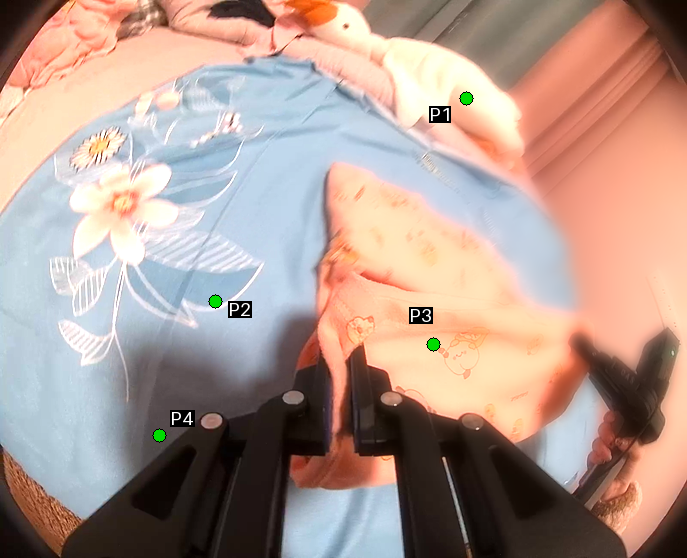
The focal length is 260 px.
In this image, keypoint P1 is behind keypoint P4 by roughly 40.7 cm.
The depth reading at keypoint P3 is 15.3 cm.
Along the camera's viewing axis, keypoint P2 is 15.9 cm out.
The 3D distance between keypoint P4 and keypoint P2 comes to 9.5 cm.
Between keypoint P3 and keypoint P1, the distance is 67.7 cm.
